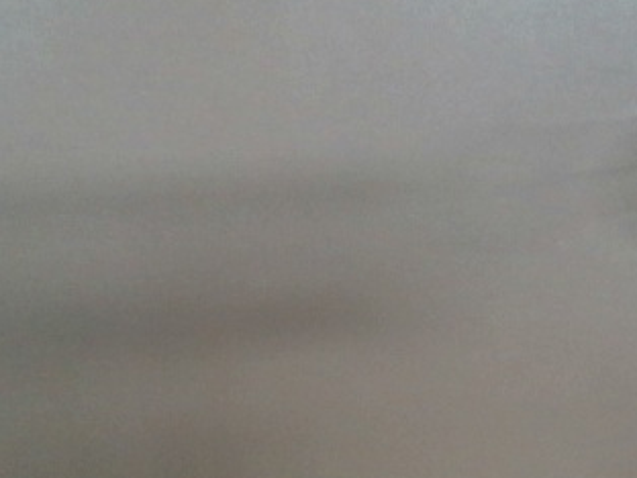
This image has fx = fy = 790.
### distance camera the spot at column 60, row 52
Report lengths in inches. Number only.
25

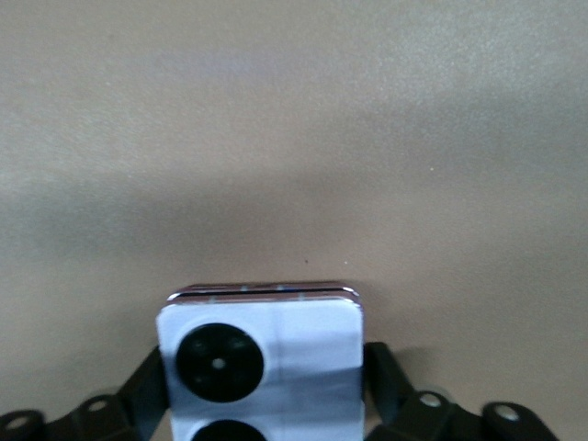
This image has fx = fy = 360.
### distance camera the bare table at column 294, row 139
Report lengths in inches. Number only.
5

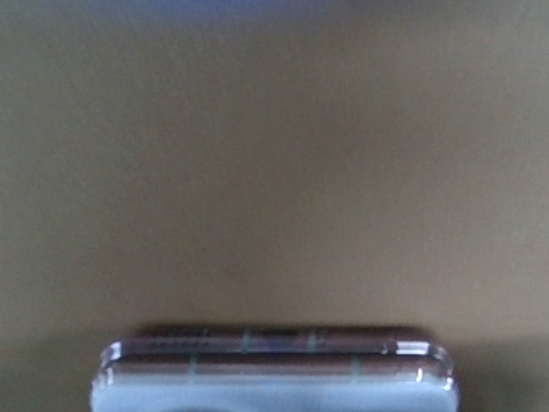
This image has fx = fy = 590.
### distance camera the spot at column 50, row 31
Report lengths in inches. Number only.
4

